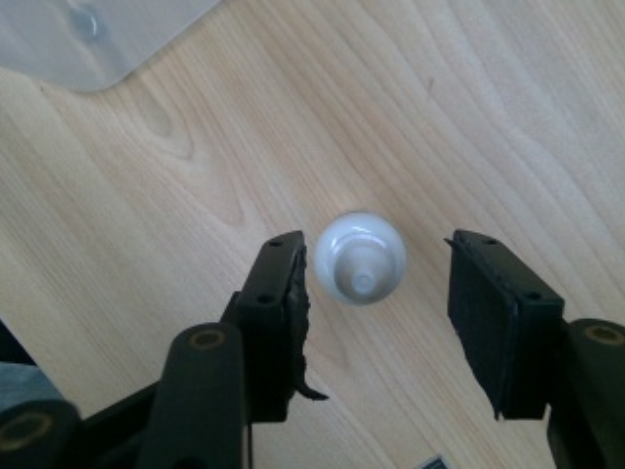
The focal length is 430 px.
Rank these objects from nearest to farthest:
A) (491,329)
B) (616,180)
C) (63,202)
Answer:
1. (491,329)
2. (616,180)
3. (63,202)

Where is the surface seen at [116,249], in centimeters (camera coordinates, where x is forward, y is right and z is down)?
(19.7, -8.8, 0.7)

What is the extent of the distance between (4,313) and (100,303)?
0.149ft

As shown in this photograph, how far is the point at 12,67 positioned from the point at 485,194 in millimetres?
212

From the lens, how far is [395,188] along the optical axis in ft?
0.598

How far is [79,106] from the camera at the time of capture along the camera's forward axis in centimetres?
19.2

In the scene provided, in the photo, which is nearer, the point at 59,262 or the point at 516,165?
the point at 516,165

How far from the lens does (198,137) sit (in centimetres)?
18.8

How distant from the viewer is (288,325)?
0.243ft

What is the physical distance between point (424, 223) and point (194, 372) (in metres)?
0.140

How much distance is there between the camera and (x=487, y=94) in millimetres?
175

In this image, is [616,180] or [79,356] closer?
[616,180]

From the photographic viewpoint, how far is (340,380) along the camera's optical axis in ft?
0.633

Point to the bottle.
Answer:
(360, 260)

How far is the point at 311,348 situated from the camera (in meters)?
0.193

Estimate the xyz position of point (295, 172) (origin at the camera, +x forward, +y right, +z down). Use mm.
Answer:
(186, -7, -27)

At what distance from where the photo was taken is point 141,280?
0.197 m

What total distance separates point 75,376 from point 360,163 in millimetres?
165
